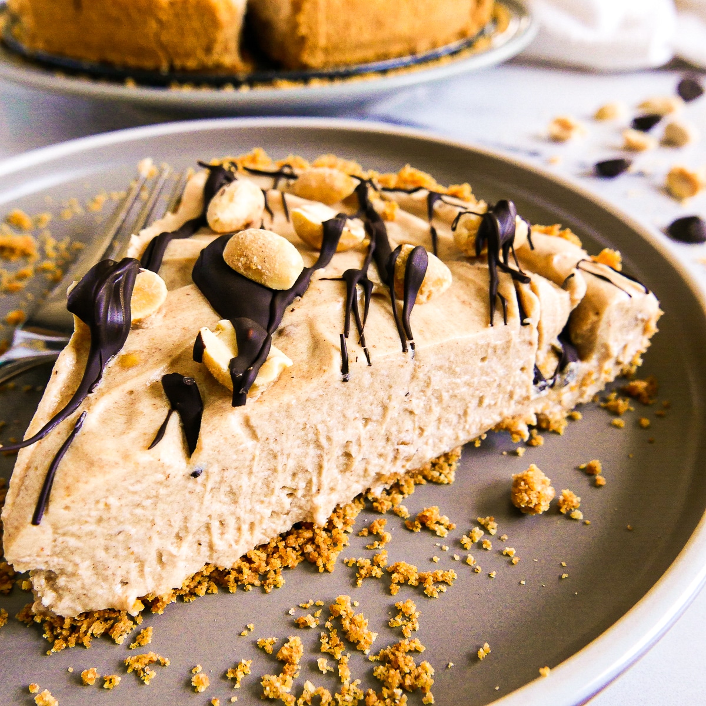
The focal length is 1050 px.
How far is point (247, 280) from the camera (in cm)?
20.8
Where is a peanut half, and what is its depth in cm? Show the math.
Pixel: (229, 350)
Edges: (201, 339), (279, 375)
Apparent span = √((279 - 201)² + (375 - 339)²) = 86 px
True span ≈ 1.6 cm
Distance = focal length · true span / apparent span = 1050 · 1.6 / 86 = 19.5 cm
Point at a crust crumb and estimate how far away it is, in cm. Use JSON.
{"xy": [532, 491], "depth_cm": 20.5}
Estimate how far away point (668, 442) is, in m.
0.219
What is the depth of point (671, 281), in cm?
24.4
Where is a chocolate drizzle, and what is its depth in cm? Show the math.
Pixel: (103, 328)
Edges: (28, 445), (126, 257)
Apparent span = √((126 - 28)² + (445 - 257)²) = 212 px
True span ≈ 3.9 cm
Distance = focal length · true span / apparent span = 1050 · 3.9 / 212 = 19.3 cm
